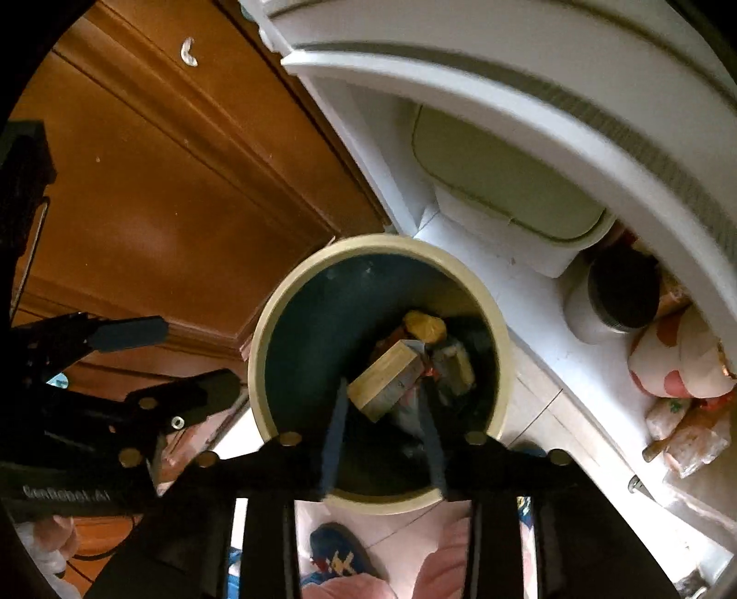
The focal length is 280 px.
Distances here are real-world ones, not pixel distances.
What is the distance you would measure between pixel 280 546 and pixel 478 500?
0.157 feet

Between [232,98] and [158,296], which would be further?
[158,296]

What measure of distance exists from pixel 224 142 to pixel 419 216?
25.4 centimetres

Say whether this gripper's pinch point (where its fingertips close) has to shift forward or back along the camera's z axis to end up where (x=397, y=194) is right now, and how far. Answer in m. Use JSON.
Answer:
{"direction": "forward", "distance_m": 0.166}

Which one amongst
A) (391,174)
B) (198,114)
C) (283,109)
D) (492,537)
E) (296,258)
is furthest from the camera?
(296,258)

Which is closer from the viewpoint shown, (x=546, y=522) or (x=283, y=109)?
(x=546, y=522)

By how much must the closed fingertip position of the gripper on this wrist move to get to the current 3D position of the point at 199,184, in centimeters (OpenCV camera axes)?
(-16.8, -15.9, 7.1)

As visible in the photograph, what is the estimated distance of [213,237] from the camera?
0.254m

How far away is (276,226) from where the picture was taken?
30.4cm

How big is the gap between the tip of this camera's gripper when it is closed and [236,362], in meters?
0.392

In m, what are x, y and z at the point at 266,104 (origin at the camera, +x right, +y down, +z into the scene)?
(-0.101, -0.188, 0.182)

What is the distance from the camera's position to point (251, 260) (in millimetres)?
316

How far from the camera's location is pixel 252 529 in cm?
4.6

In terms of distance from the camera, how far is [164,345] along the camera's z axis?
0.941 ft

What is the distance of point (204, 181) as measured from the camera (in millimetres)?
202

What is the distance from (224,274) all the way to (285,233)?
91 mm

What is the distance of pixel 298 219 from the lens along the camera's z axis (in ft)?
1.048

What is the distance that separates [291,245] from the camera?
34.5 centimetres

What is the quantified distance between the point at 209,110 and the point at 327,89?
102 mm

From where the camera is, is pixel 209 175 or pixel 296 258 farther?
pixel 296 258

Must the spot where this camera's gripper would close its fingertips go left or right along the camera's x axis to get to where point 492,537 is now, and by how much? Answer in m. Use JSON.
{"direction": "right", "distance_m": 0.024}

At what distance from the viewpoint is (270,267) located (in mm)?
347

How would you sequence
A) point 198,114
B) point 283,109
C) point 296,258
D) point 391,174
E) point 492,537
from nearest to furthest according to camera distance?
1. point 492,537
2. point 198,114
3. point 283,109
4. point 391,174
5. point 296,258

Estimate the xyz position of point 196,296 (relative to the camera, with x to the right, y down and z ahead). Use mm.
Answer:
(-223, -24, 290)

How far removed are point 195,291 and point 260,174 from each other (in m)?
0.157

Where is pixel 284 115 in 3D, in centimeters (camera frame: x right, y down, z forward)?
(-8.9, -18.7, 20.3)
